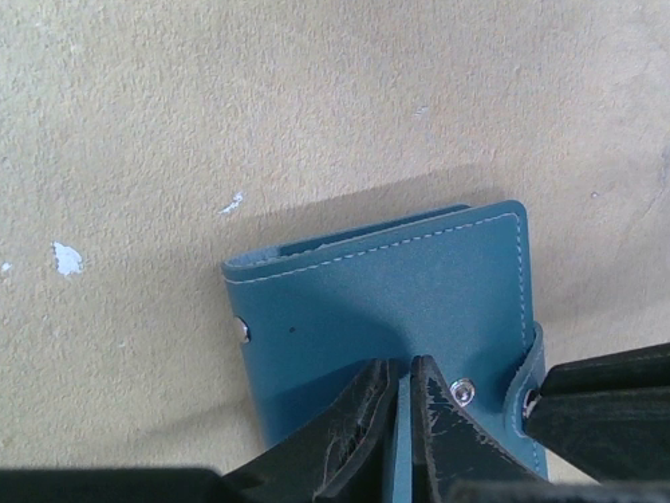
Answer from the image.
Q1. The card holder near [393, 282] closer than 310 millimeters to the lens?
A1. yes

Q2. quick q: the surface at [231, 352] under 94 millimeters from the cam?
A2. no

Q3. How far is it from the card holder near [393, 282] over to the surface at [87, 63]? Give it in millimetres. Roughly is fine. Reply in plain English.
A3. Somewhere around 81 millimeters.

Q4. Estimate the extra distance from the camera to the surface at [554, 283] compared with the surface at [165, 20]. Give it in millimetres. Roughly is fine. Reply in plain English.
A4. by 54 millimeters

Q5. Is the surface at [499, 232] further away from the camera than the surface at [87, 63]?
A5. yes

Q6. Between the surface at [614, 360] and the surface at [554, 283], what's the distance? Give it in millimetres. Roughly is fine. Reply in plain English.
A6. About 45 millimeters.

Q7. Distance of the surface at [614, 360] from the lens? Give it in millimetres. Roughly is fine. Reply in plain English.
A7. 144 millimeters, roughly.

